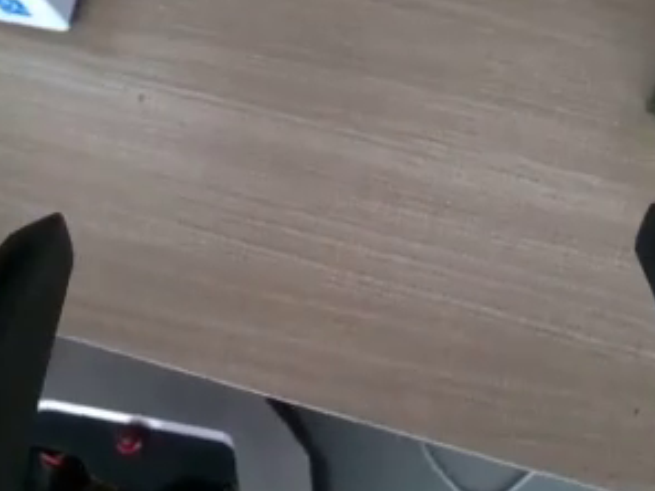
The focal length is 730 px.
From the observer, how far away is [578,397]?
1.087 ft

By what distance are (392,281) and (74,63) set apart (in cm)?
20.4

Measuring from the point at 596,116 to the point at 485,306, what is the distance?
10.4 centimetres

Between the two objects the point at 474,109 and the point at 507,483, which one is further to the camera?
the point at 507,483

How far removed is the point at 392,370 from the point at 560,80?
0.16 metres

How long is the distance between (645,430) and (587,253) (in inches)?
3.29

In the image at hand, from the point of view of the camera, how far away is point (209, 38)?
1.221ft

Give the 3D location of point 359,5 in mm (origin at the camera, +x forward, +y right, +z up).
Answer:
(367, 16, 121)

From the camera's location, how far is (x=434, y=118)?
35.5 cm

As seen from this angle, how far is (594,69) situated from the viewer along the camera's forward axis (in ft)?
1.15

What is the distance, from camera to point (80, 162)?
37.0cm

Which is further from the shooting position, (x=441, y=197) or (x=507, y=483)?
(x=507, y=483)

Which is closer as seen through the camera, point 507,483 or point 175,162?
point 175,162

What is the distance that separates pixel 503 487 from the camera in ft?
3.45

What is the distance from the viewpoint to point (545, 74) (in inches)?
13.91

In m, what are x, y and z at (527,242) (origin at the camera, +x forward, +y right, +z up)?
(0.343, 0.094, 0.001)

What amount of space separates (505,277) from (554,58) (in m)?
0.11

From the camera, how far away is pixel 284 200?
0.36 metres

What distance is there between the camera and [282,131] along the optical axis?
1.186 ft

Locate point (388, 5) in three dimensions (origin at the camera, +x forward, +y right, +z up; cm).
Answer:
(36.6, 3.0, 12.0)
